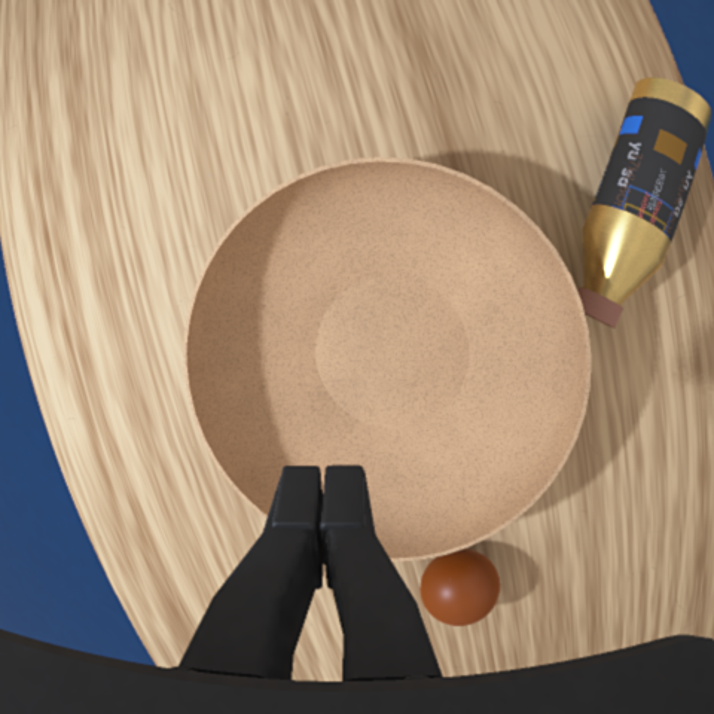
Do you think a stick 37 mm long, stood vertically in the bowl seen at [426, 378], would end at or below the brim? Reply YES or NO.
YES
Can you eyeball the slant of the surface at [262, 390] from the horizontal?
35 deg
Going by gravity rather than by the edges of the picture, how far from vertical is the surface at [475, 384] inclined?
65 deg
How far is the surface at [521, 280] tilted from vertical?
47 deg
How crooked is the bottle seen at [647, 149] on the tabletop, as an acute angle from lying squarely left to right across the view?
68 deg
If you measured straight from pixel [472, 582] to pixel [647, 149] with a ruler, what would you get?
283 mm
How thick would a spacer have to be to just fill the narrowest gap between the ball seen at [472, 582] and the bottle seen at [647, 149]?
173 mm
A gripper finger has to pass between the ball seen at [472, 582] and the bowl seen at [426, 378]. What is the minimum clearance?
35 mm
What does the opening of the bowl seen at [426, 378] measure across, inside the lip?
219 mm
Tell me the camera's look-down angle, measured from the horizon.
75 deg
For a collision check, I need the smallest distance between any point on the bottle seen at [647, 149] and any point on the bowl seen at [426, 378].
13 mm
